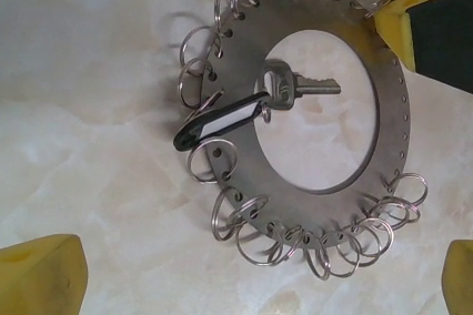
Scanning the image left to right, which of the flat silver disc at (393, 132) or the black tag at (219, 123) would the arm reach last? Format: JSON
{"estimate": "the flat silver disc"}
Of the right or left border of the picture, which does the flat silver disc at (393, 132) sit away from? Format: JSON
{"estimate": "left"}
